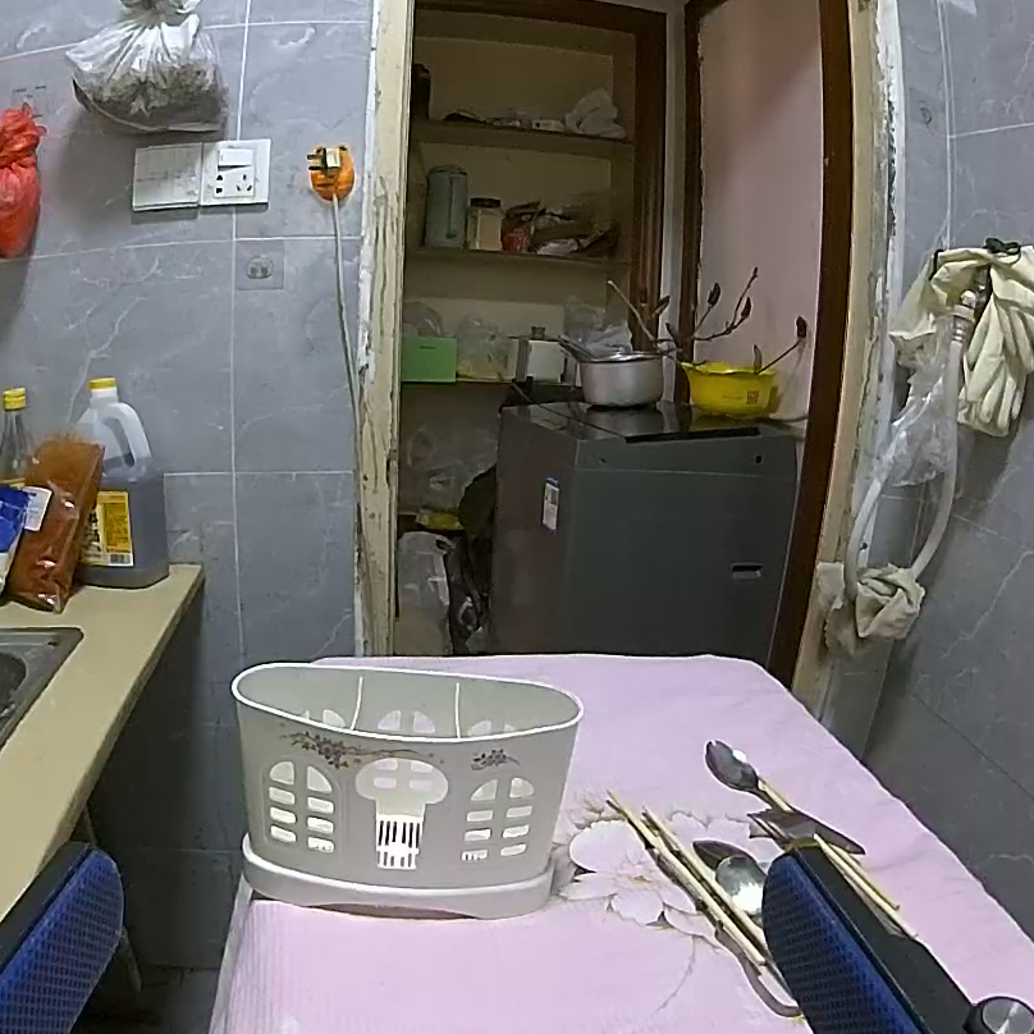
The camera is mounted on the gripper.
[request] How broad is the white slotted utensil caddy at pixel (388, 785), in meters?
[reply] 0.176
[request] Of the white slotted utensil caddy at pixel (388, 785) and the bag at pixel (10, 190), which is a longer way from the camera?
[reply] bag
